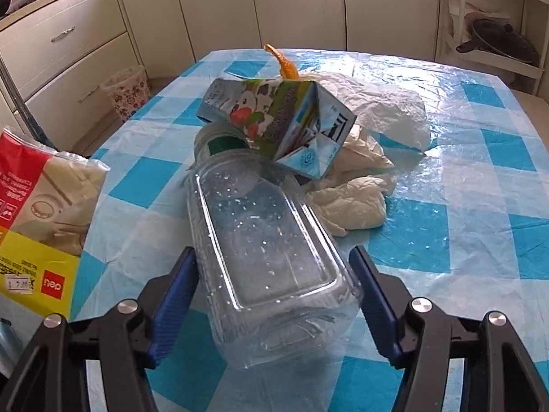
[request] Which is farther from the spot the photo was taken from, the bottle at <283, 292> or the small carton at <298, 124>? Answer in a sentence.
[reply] Of the bottle at <283, 292> and the small carton at <298, 124>, the one farther from the camera is the small carton.
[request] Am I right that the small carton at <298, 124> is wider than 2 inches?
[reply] no
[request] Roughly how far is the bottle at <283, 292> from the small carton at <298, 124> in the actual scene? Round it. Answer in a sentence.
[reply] As the crow flies, the bottle at <283, 292> to the small carton at <298, 124> is 3 inches.
